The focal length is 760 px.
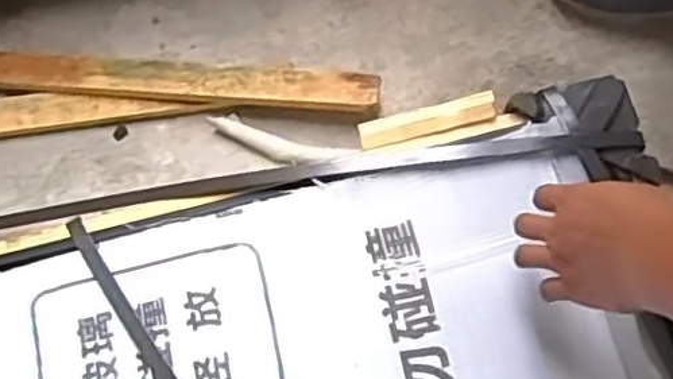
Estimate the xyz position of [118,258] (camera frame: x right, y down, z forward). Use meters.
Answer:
(-0.210, 0.065, 0.751)

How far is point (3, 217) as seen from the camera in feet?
2.610

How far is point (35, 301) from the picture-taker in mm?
747

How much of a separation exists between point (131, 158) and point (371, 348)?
1.113 feet

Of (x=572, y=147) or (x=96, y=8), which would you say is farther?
(x=96, y=8)

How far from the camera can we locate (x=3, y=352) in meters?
0.743

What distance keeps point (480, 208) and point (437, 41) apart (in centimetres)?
21.9

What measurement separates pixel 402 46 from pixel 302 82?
0.420ft

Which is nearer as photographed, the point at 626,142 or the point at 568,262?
the point at 568,262

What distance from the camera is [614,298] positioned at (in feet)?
1.753

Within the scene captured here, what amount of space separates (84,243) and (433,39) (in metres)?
0.425

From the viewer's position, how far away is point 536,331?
71.6 cm

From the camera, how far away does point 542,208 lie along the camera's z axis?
61.6 centimetres

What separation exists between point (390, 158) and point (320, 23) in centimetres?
21.6

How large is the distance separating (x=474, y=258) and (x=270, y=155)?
249 millimetres

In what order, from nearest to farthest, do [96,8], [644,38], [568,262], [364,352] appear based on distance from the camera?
[568,262] → [364,352] → [644,38] → [96,8]

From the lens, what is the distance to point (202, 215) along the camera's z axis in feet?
2.475

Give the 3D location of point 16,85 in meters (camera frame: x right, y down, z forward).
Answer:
(-0.353, -0.116, 0.853)

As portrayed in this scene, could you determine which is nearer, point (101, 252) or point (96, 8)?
point (101, 252)

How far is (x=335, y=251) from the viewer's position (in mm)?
732

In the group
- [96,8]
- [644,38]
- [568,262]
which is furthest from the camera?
[96,8]

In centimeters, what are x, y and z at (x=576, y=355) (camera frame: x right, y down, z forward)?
(22.2, 15.3, 71.0)

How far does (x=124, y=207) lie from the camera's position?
77.0cm
